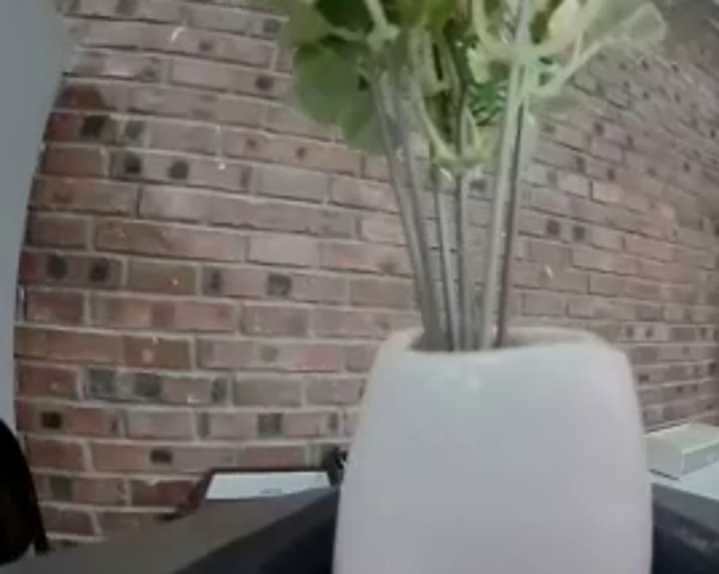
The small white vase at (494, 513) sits 2.1 inches from the camera.
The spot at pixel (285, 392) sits 27.3 inches from the camera.
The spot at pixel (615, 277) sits 34.3 inches from the camera.
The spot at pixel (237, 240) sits 27.2 inches from the camera.
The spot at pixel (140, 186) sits 26.0 inches from the camera.
